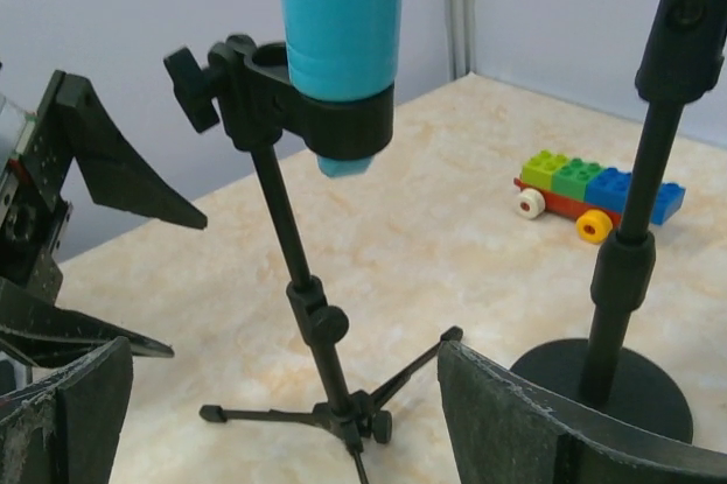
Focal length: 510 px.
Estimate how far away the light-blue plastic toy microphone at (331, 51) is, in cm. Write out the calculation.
True size ≈ 3.1 cm
Opposite edges: (287, 51), (397, 51)
Apparent size = 397 - 287 = 110 px
Distance = focal length × true size / apparent size = 510 × 3.1 / 110 = 14.4 cm
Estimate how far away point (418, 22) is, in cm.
75.4
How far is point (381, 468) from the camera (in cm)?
34.2
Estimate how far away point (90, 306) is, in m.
0.563
